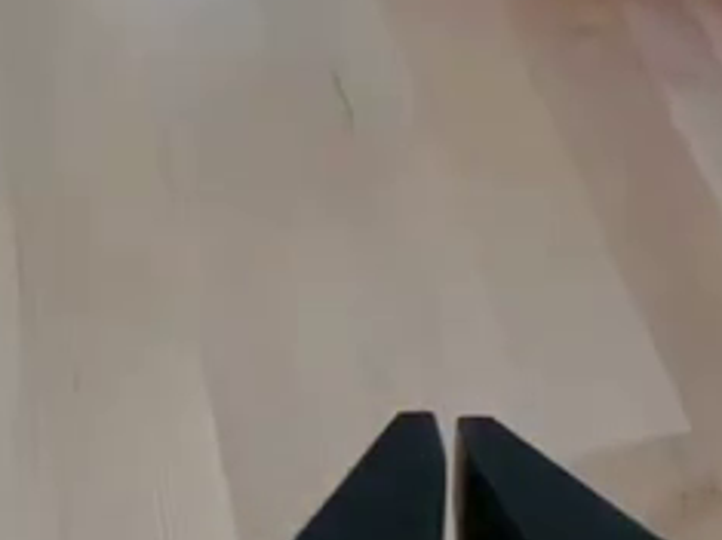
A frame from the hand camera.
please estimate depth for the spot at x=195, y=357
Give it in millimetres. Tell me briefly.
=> I'd say 284 mm.
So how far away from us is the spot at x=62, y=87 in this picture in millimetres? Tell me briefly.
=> Roughly 330 mm.
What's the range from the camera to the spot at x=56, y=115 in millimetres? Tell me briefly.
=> Maybe 323 mm.
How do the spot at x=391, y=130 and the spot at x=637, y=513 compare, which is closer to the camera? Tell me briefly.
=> The spot at x=637, y=513, I think.
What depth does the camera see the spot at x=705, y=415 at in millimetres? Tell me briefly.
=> The depth is 307 mm.
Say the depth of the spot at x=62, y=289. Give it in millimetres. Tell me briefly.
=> The spot at x=62, y=289 sits about 288 mm away.
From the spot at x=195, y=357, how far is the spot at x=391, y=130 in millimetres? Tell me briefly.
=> Estimated: 113 mm.
